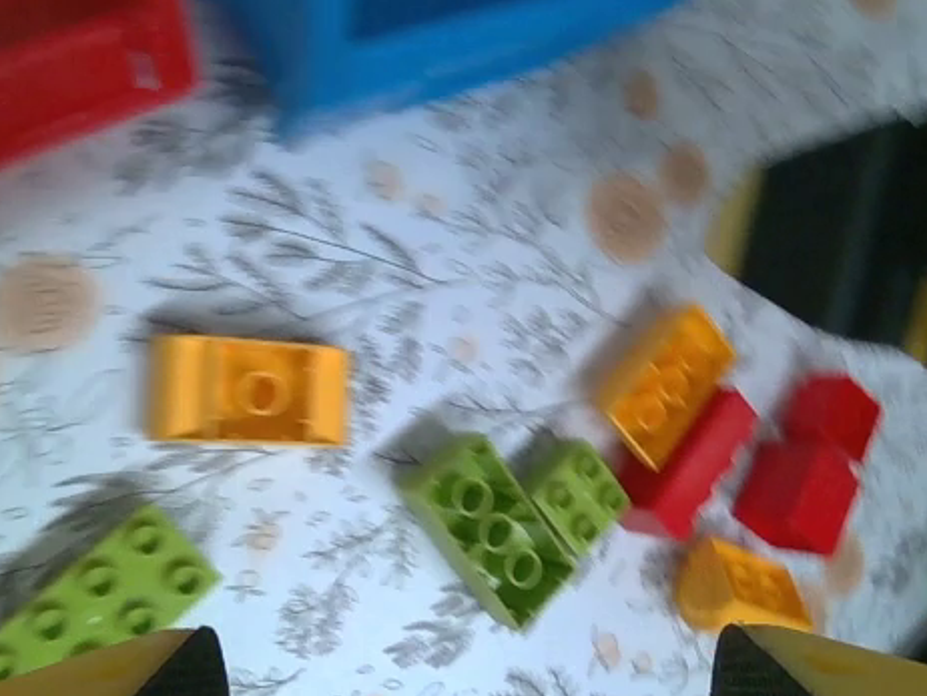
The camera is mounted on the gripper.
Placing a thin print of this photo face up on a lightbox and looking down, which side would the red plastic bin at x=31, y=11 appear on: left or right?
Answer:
left
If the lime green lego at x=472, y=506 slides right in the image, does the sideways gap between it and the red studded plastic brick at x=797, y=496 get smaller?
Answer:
yes
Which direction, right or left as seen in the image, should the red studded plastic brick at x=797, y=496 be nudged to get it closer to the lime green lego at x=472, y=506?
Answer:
left
